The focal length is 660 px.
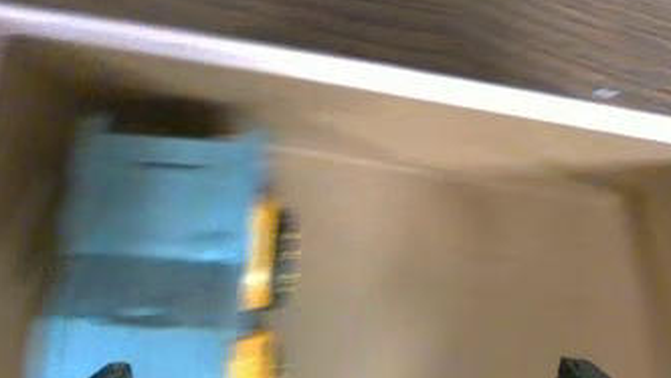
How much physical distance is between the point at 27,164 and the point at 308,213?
0.330 feet

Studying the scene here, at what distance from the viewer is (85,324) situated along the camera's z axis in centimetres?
15.0

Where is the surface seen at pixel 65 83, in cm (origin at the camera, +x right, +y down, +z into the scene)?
(-7.2, -2.8, 17.3)

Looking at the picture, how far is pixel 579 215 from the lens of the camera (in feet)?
0.790

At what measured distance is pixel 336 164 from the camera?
23.7cm

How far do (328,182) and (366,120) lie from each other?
0.210 feet

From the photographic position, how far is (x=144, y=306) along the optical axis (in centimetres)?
15.6

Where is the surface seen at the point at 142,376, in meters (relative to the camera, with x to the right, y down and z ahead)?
(-0.044, 0.043, 0.151)

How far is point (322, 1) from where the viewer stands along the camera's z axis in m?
0.247

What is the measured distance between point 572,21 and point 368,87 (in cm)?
14.3

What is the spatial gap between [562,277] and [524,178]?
0.039 metres

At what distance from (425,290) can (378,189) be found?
0.129 feet

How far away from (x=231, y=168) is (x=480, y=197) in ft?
0.347

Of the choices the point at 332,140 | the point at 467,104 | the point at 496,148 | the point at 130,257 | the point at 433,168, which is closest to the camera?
the point at 467,104

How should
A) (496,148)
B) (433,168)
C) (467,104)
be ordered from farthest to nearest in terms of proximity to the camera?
1. (433,168)
2. (496,148)
3. (467,104)

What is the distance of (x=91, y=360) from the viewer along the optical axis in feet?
0.491

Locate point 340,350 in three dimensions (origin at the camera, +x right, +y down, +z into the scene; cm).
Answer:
(0.2, 5.6, 23.1)

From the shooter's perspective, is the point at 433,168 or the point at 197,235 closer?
the point at 197,235

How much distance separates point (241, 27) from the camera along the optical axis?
245mm

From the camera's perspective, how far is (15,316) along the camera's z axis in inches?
6.64

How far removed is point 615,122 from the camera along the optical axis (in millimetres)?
146

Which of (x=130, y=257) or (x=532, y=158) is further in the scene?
(x=532, y=158)

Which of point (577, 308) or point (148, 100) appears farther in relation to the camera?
point (577, 308)
